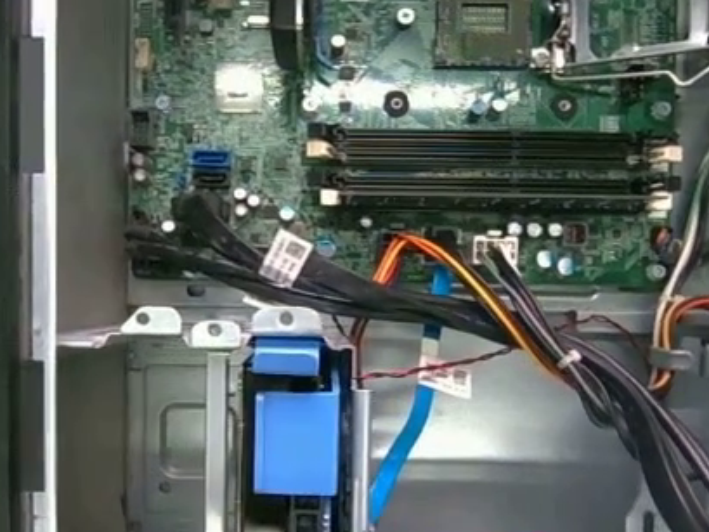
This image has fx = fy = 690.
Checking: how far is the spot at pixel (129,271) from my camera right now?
About 310mm
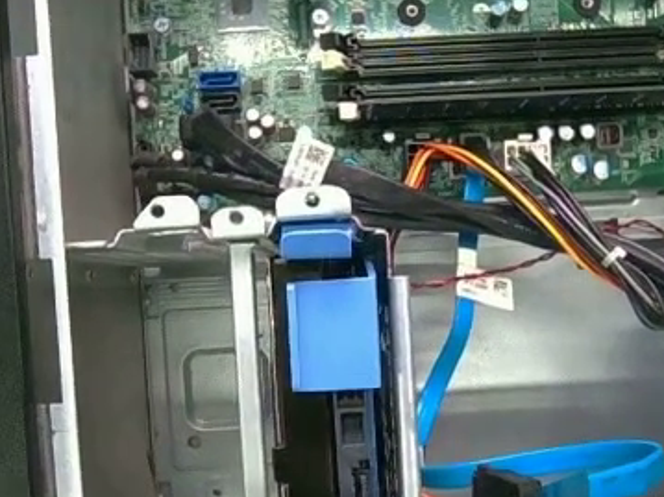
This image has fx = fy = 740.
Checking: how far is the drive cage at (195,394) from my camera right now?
About 322mm
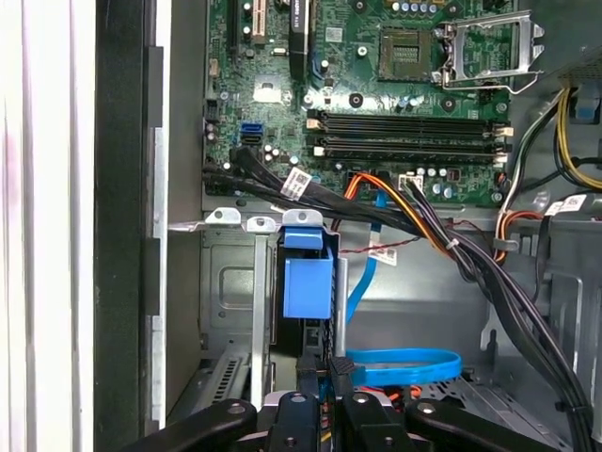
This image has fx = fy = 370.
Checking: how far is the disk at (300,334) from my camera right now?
About 169mm
